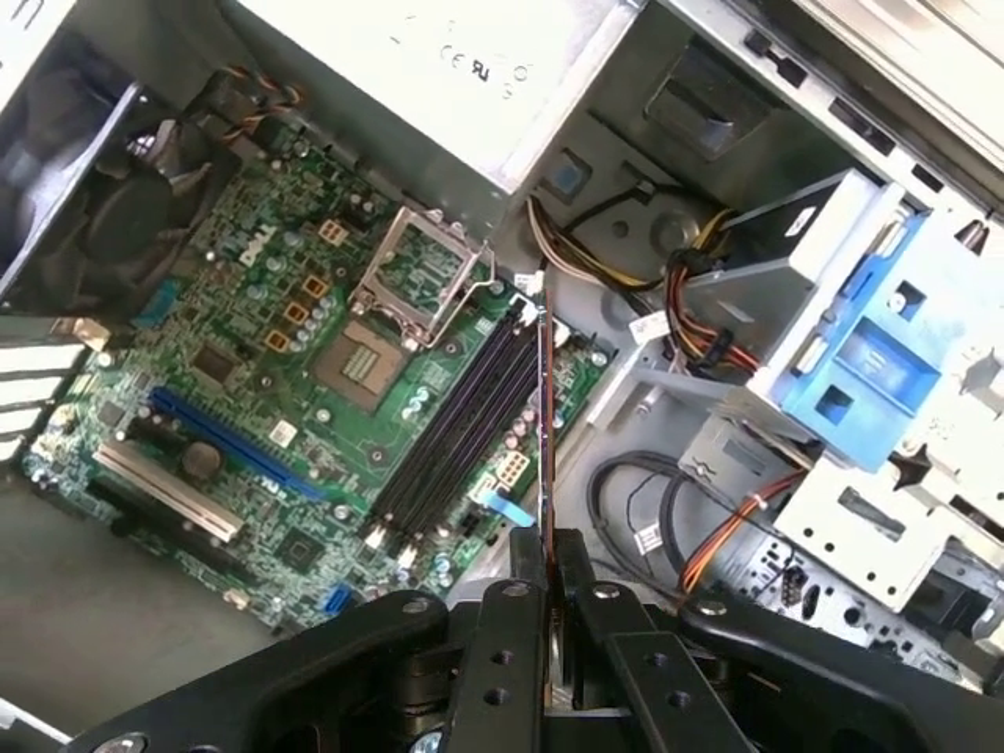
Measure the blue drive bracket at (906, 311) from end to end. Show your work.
Physical size ≈ 8.2 cm
Opposite edges: (819, 438), (956, 241)
Size in pixels = sqrt((956 - 819)^2 + (438 - 241)^2) = 240 px
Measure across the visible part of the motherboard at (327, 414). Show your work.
Physical size ≈ 24.9 cm
Opposite edges: (209, 587), (456, 229)
Size in pixels = sqrt((456 - 209)^2 + (587 - 229)^2) = 435 px
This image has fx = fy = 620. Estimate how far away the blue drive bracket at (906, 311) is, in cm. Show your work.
Depth = focal length * physical size / size in pixels = 620 * 8.2 / 240 = 21.2 cm
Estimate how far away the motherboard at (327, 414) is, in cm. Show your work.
Depth = focal length * physical size / size in pixels = 620 * 24.9 / 435 = 35.5 cm
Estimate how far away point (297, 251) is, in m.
0.345
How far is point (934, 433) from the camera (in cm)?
22.5
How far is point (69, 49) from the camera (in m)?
0.191
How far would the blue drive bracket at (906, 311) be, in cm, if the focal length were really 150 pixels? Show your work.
Depth = focal length * physical size / size in pixels = 150 * 8.2 / 240 = 5.1 cm
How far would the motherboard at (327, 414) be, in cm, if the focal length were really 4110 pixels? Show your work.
Depth = focal length * physical size / size in pixels = 4110 * 24.9 / 435 = 235.3 cm
